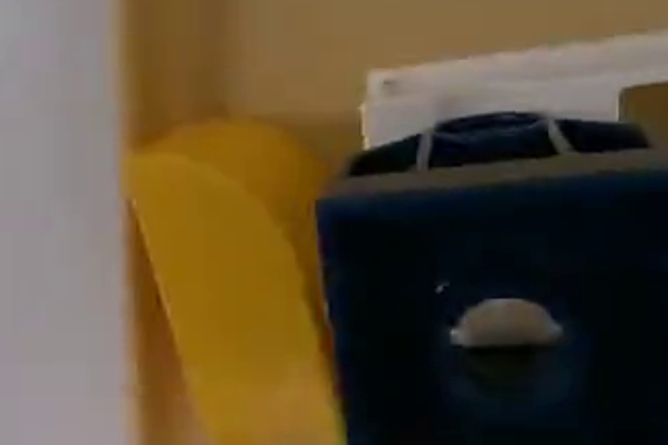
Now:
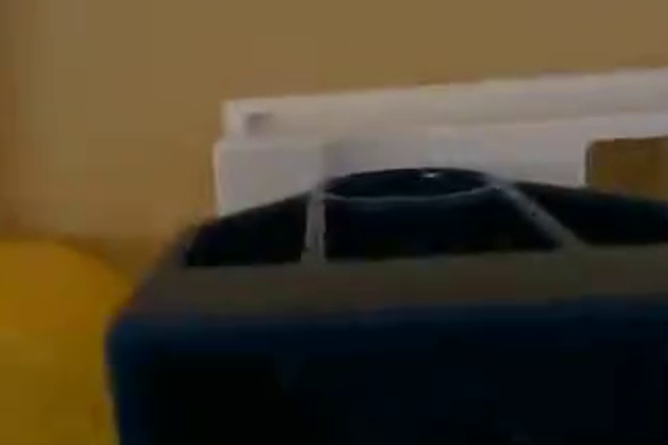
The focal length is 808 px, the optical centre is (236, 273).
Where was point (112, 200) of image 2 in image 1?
[301, 83]
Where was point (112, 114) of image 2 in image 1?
[303, 19]
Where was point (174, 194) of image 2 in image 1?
[347, 78]
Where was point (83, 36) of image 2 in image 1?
out of view
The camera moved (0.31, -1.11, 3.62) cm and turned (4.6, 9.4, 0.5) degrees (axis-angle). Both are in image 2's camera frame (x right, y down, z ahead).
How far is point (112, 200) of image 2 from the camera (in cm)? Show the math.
Match in image 1: (301, 83)
Lens distortion: small
With the camera's turn undone = (301, 83) rotated by (-4.6, -9.4, -0.5) degrees = (167, 150)
Disparity in x = 167 − 112 = 55 px
Pixels from centre = 167 − 236 = -69 px
Depth = (focal length × move right − pixels from centre × move ahead) ÷ disparity = (808 × 0.31 − (-69) × 3.62) ÷ 55 = (250.48 − (-249.78)) ÷ 55 = 500.26 ÷ 55 = 9.1 cm
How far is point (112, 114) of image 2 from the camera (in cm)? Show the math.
Match in image 1: (303, 19)
Lens distortion: small
With the camera's turn undone = (303, 19) rotated by (-4.6, -9.4, -0.5) degrees = (168, 89)
Disparity in x = 168 − 112 = 56 px
Pixels from centre = 168 − 236 = -68 px
Depth = (focal length × move right − pixels from centre × move ahead) ÷ disparity = (808 × 0.31 − (-68) × 3.62) ÷ 56 = (250.48 − (-246.16)) ÷ 56 = 496.64 ÷ 56 = 8.9 cm
